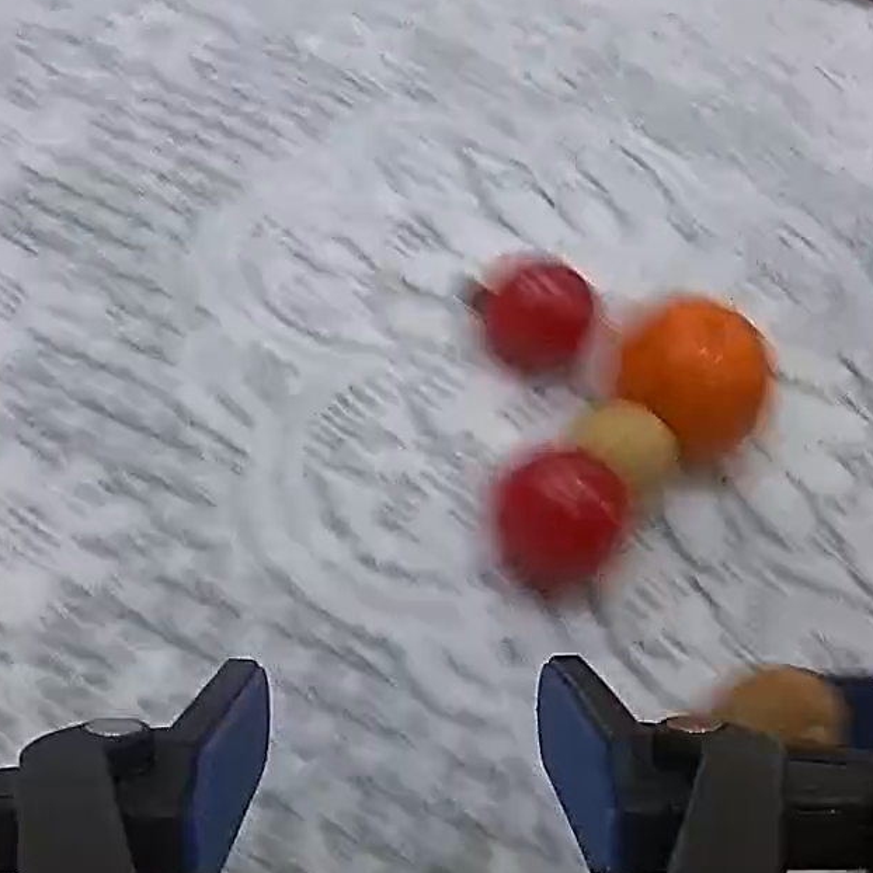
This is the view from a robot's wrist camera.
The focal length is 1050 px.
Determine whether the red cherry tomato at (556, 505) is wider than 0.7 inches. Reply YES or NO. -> YES
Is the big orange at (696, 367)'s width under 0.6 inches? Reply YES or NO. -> NO
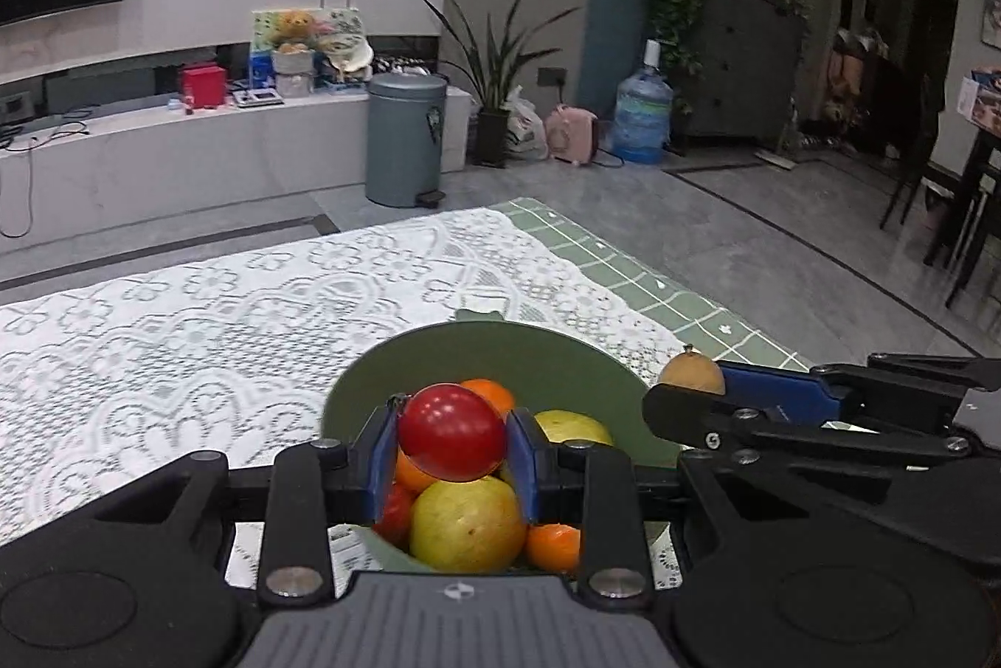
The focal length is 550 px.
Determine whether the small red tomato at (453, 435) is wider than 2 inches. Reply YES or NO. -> NO
